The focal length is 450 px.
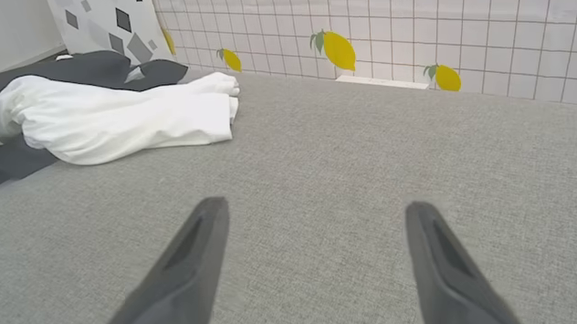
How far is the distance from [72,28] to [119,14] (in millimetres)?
271

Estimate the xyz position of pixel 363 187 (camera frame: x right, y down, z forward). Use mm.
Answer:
(53, 18, 311)

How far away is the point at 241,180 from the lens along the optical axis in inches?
13.50

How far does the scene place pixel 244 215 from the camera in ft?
1.004

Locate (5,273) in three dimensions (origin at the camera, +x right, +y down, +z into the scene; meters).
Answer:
(-0.194, 0.077, 0.310)

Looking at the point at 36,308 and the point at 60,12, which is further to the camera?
the point at 60,12

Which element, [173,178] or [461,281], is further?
[173,178]

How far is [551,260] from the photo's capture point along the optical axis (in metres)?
0.234

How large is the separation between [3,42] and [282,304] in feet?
6.601

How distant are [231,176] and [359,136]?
0.363ft

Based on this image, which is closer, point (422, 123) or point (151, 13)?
point (422, 123)

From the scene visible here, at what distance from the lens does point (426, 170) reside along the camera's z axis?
0.317 meters

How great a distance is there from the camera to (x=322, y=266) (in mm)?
258

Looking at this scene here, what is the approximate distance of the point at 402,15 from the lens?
3.002 feet

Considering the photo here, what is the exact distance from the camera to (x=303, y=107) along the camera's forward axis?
1.451 ft

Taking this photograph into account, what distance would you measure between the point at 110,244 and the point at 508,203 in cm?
26.2

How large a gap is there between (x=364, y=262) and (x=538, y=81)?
757 mm

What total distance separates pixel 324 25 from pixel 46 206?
0.792 m

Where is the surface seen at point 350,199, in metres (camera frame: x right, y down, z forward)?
(0.042, 0.025, 0.302)

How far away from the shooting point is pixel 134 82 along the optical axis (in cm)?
49.5

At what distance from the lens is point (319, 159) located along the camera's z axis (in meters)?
0.351

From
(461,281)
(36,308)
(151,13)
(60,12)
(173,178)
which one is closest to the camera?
(461,281)

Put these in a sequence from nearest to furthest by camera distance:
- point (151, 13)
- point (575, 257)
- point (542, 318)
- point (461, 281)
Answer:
point (461, 281)
point (542, 318)
point (575, 257)
point (151, 13)
